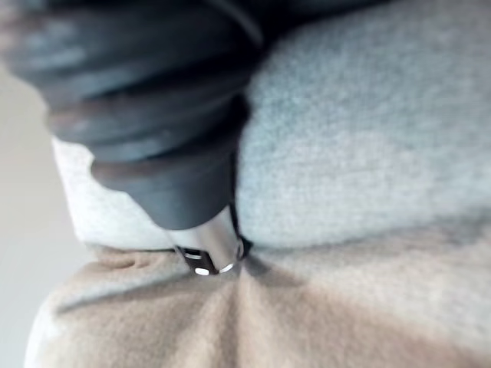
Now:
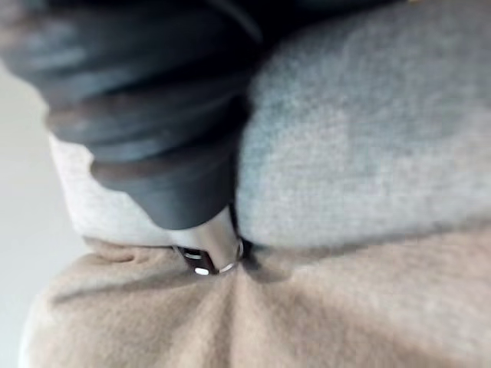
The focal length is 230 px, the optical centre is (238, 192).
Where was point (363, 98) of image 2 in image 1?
moved
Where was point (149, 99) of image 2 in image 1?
on the gripper
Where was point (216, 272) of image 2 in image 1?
on the gripper
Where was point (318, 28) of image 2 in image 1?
on the gripper
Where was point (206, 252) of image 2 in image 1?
on the gripper
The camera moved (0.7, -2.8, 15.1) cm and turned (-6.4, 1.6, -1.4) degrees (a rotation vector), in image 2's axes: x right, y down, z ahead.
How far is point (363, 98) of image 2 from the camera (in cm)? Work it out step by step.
In image 1: it moved, so can't triangulate
Estimated depth ≈ 6.3 cm
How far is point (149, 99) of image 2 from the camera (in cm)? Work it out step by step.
In image 1: it moves with the camera, so can't triangulate
Estimated depth ≈ 5.7 cm
